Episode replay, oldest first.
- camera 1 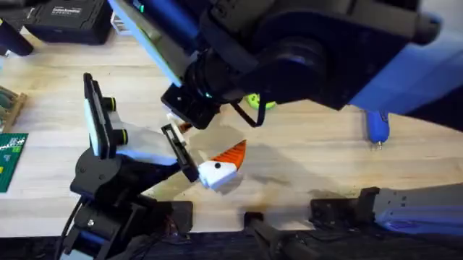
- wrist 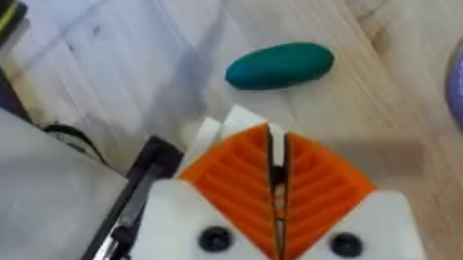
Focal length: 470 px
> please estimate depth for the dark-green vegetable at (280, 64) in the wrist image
379 millimetres
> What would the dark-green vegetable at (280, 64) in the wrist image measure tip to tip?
89 millimetres
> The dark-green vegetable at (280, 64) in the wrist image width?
36 millimetres
